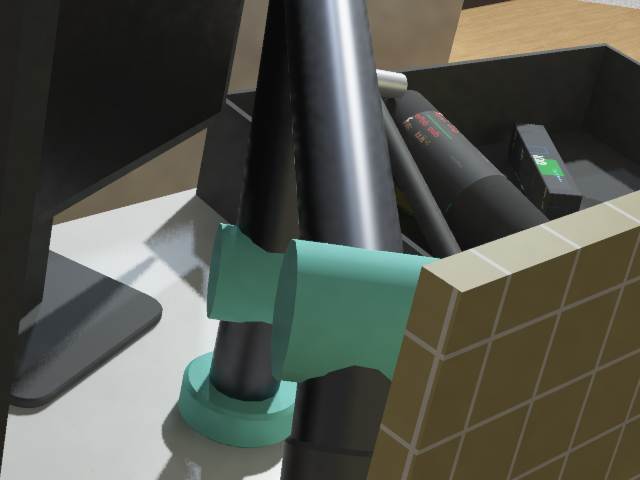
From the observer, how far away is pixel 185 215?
170.8 cm

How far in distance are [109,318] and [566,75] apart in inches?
30.87

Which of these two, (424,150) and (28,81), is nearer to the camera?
(28,81)

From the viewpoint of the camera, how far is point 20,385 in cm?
137.5

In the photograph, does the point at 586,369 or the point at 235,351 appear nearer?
the point at 586,369

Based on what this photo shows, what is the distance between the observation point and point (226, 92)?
1656 millimetres

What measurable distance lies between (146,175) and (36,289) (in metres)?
0.577

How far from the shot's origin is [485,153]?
1982mm

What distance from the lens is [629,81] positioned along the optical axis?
2.029 meters

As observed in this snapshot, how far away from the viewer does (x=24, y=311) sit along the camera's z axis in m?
1.470

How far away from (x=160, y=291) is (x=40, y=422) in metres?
0.250

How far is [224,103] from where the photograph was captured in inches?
65.41

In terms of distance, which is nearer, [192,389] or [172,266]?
[192,389]

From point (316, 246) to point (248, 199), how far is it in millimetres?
427

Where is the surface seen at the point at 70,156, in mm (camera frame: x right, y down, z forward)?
(-215, -72, 1415)

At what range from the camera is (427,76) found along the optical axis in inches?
73.81

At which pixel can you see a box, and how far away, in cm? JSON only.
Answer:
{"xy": [542, 172], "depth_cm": 183.9}

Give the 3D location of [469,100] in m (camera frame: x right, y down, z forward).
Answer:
(0.177, -0.165, 1.942)
